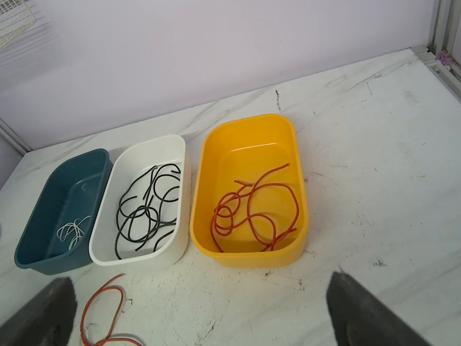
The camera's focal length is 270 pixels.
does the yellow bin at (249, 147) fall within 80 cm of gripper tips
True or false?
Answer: true
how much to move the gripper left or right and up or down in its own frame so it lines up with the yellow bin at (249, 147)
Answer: 10.5 cm to the right, then 17.0 cm down
